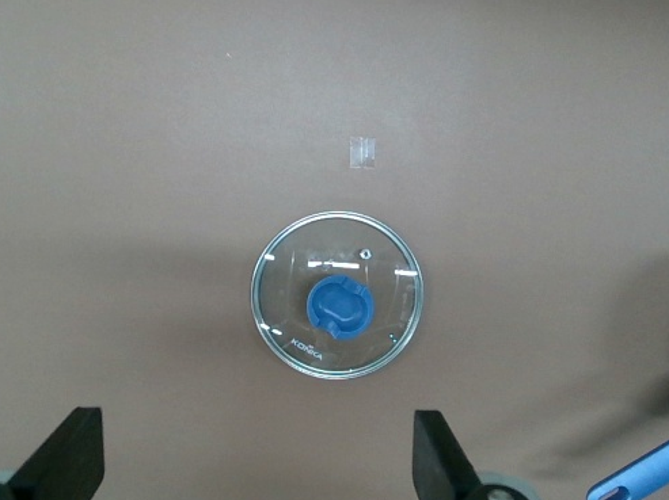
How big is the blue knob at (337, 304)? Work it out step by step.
True size ≈ 6.0 cm
Endpoints: (312, 289), (369, 323)
Apparent size = √((369 − 312)² + (323 − 289)²) = 66 px
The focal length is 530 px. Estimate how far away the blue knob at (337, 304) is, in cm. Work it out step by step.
Distance from the camera = focal length × true size / apparent size = 530 × 6.0 / 66 = 48.2 cm
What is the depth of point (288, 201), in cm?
52.1
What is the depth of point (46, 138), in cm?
51.5
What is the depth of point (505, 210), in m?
0.522
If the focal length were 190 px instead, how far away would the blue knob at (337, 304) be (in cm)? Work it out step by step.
Distance from the camera = focal length × true size / apparent size = 190 × 6.0 / 66 = 17.3 cm
